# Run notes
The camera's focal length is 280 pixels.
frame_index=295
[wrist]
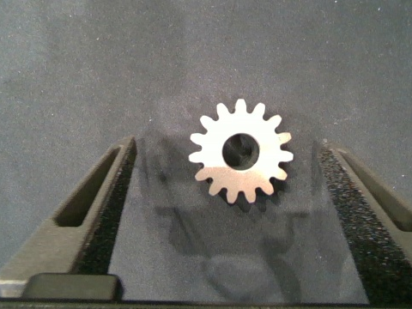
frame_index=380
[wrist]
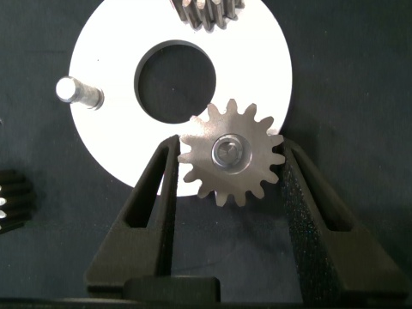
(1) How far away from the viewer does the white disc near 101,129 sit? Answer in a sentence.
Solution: The range from the camera to the white disc near 101,129 is 17.2 cm.
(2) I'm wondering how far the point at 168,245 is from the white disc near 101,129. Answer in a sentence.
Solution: The estimated distance from the point at 168,245 to the white disc near 101,129 is 11.4 cm.
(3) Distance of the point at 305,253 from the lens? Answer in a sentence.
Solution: Measured from the camera, the point at 305,253 is 8.9 cm away.
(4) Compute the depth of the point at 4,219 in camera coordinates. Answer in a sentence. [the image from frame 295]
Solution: The camera's distance to the point at 4,219 comes out to 14.1 cm.
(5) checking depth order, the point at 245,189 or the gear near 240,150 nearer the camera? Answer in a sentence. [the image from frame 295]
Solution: Of the two, the point at 245,189 and the gear near 240,150, the one nearest the camera is the point at 245,189.
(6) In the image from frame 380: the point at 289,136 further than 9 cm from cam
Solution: Yes
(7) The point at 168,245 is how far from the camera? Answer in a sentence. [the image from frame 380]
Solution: From where the picture was taken, the point at 168,245 is about 8.1 cm away.
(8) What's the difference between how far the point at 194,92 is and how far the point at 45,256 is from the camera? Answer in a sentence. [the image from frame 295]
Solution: The point at 194,92 sits deeper in the scene than the point at 45,256, by 7.0 cm.
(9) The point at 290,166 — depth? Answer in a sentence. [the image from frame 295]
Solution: The depth of the point at 290,166 is 13.9 cm.
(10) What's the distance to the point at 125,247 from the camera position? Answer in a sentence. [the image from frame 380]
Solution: The point at 125,247 has a depth from the camera of 7.1 cm.
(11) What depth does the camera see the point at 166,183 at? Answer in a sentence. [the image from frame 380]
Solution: The point at 166,183 lies at roughly 9.2 cm from the camera.
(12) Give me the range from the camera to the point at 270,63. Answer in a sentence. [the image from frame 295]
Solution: The z-distance from the camera to the point at 270,63 is 13.6 cm.
